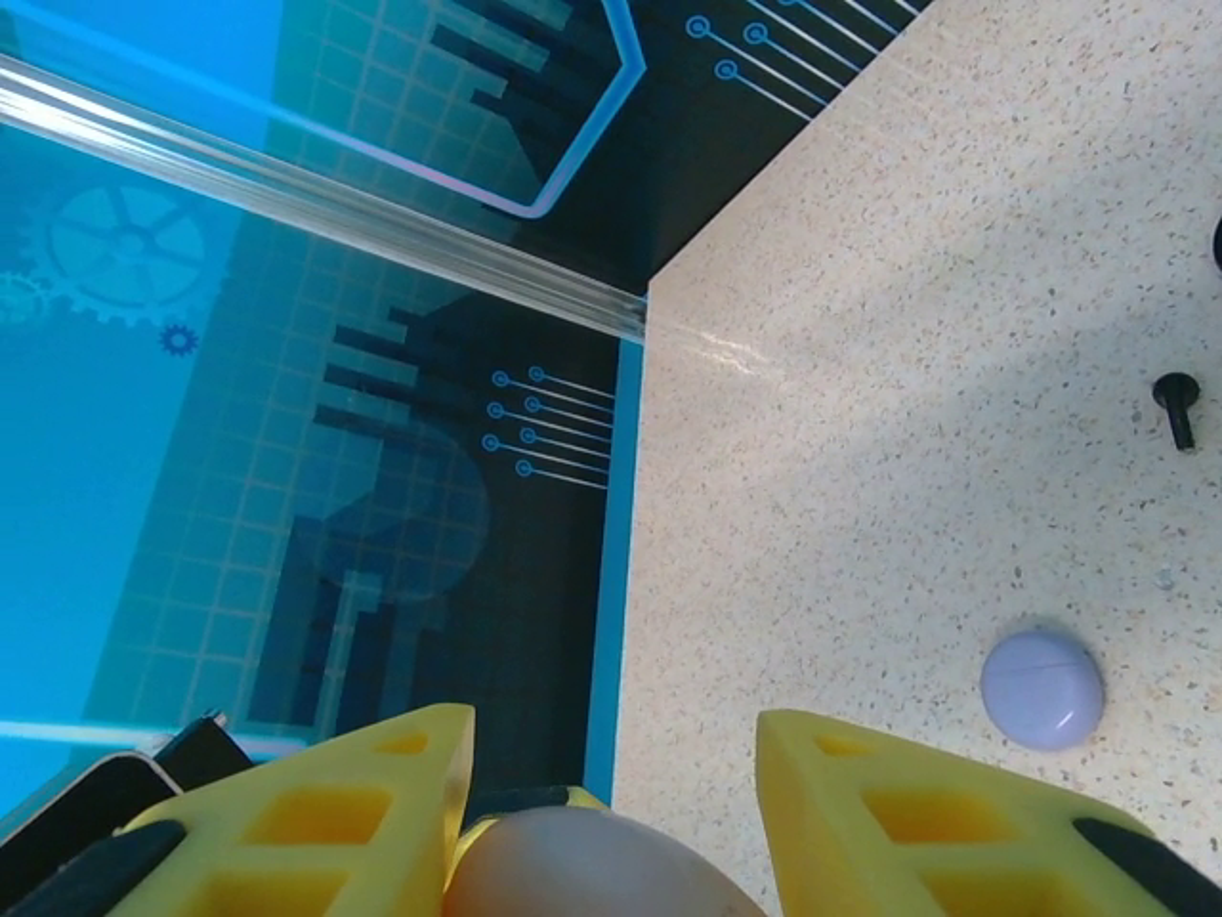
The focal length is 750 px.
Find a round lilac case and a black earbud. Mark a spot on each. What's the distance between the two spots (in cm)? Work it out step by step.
Round lilac case: at (1041, 688), depth ≈ 30.8 cm
Black earbud: at (1175, 405), depth ≈ 29.8 cm
Offset in the image plane ≈ 12.6 cm
Depth offset = 30.8 - 29.8 = 1.0 cm
Straight-line distance = √(offset in the image plane² + depth offset²) = √(12.6² + 1.0²) = 12.6 cm
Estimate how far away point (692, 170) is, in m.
0.69
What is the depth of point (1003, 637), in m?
0.35
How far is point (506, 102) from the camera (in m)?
0.63
